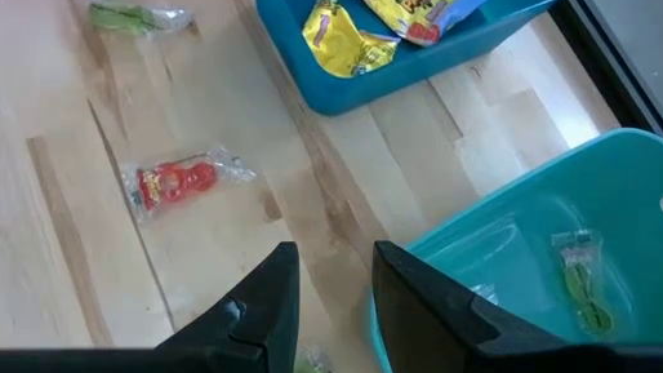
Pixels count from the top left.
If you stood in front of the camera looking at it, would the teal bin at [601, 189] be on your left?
yes

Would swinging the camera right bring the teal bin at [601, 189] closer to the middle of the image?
yes

